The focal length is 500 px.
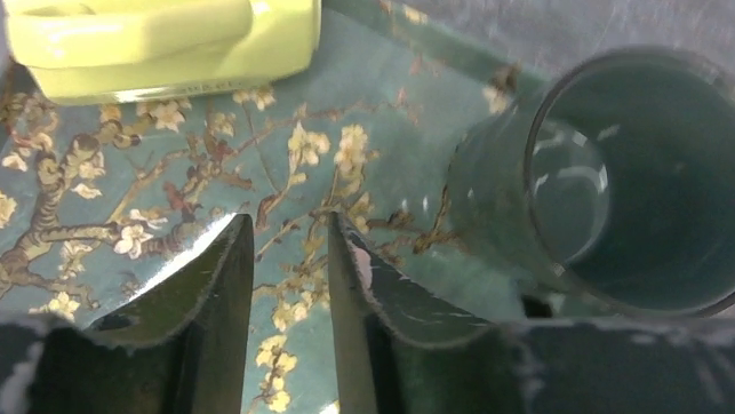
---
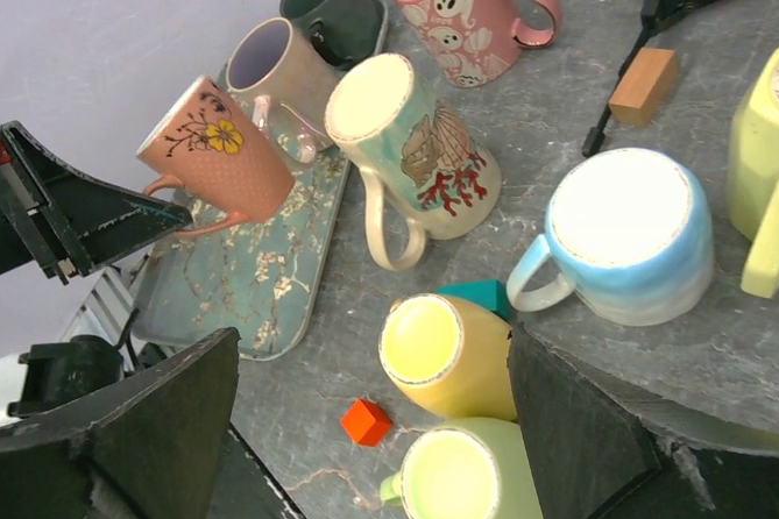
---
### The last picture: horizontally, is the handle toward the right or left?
Right.

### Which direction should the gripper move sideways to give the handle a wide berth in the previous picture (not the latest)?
Right.

